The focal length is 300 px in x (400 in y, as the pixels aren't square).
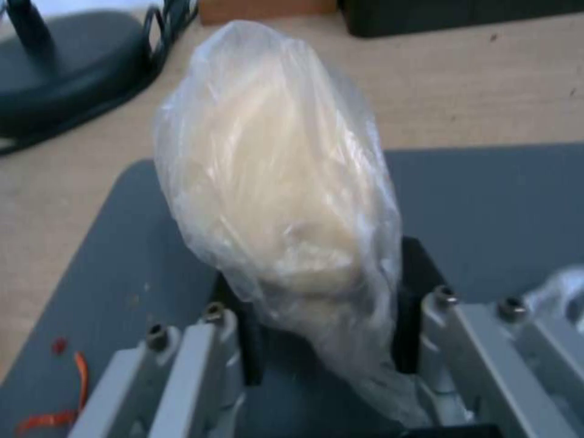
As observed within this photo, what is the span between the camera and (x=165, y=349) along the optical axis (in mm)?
79

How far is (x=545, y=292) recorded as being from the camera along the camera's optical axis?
11.6cm

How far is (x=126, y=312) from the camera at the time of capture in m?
0.133

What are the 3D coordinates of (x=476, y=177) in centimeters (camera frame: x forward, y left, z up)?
(16.1, -10.1, 1.9)

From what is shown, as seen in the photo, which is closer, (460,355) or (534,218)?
(460,355)

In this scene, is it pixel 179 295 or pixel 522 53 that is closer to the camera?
pixel 179 295

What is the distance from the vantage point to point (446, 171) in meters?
0.166

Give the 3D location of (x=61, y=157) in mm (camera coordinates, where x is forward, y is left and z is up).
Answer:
(210, 166, 36)

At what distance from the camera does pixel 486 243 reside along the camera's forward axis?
13.7cm

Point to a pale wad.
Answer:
(274, 183)

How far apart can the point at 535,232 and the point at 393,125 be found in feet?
0.303

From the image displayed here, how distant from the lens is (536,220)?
14.1 cm

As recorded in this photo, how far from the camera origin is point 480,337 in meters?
0.067

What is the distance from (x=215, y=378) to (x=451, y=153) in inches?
6.41

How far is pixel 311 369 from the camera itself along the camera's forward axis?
0.113m

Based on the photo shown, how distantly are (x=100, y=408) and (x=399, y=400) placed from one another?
0.268ft

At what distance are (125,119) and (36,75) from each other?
0.077 metres

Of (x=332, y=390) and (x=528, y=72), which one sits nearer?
(x=332, y=390)
